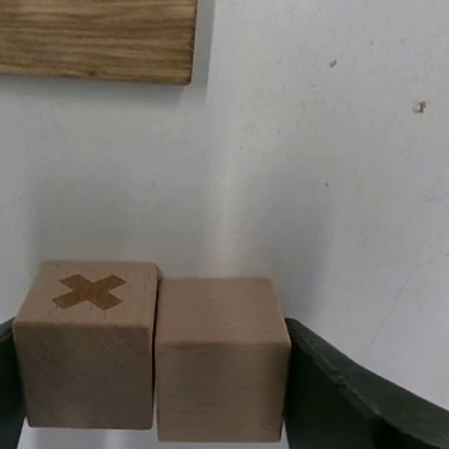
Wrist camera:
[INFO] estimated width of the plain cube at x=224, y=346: 29 mm
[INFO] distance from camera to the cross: 129 mm
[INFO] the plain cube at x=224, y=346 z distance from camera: 119 mm
